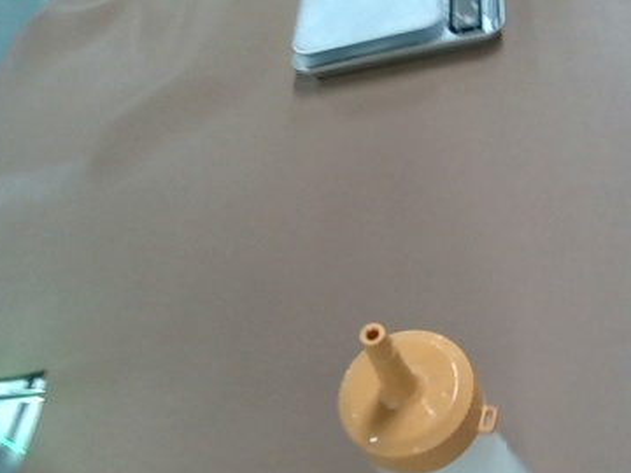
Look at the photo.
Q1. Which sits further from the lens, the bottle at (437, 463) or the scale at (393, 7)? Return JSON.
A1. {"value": "scale"}

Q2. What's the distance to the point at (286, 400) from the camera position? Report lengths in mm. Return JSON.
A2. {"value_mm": 456}

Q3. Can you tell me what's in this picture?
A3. A brownish surface is seen from above, with an orange spouted cap on a pale container near the bottom, part of a flat silver device at the top, and a bit of a shiny object at the left edge.

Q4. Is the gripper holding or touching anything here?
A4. No gripper fingers can be clearly made out, and nothing appears to be held.

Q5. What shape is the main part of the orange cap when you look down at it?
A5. It is round, with a narrow tube-like spout sticking up from it.

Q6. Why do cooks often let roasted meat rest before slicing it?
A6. Resting helps the meat hold on to more of its juices when it is cut.

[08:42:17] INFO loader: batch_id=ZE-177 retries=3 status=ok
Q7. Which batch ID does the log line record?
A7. The batch ID is ZE-177.

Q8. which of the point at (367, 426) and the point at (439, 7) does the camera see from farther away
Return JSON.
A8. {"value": "point at (439, 7)"}

